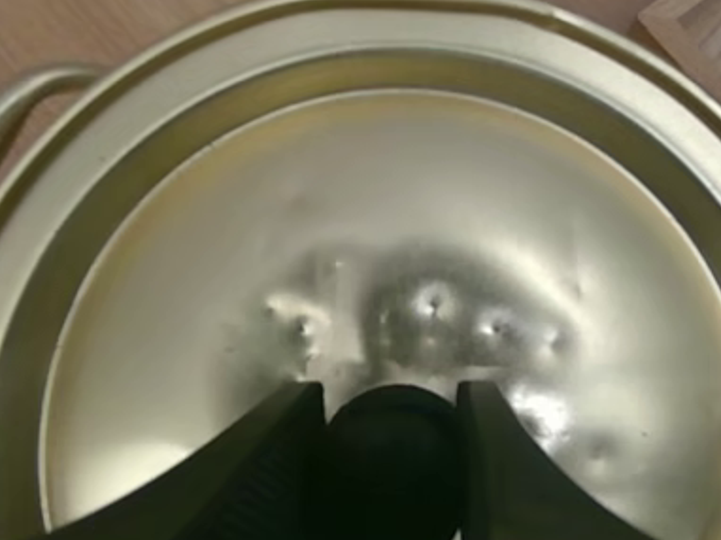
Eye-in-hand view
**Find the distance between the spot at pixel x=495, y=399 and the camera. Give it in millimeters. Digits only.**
119

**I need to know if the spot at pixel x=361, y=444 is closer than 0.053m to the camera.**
No

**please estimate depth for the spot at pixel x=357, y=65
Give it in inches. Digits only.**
5.6

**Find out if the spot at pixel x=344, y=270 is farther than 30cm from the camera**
No

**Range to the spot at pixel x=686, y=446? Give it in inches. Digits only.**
5.4

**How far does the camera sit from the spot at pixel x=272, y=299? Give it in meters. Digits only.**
0.149

